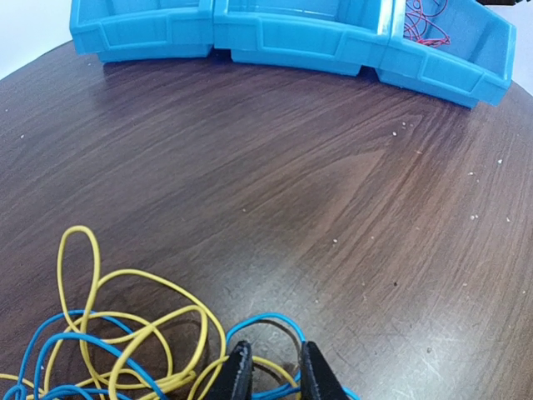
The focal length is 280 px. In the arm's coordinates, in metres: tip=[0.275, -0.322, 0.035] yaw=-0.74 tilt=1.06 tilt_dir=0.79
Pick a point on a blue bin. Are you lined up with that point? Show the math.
Blue bin: at (117, 29)
Where the gripper would land if it went straight down: (272, 359)
Gap right in the picture ≈ -0.153 m
Gap up in the picture ≈ 0.239 m
Picture right, in the arm's axes = (cos(yaw), sin(yaw)) = (cos(-0.74), sin(-0.74)) = (0.738, -0.674)
Picture up, in the arm's axes = (-sin(yaw), cos(yaw)) = (0.674, 0.738)
Move = gap right × picture right + gap up × picture up = -0.153 × (0.738, -0.674) + 0.239 × (0.674, 0.738) = (0.048, 0.280) m
Goal = tip + move = (0.275, -0.322) + (0.048, 0.280) = (0.323, -0.042) m
Length of the move = √(0.048² + 0.280²) = 0.284 m
Lined up (within 0.02 m)? 0.284 ≥ 0.02, so no
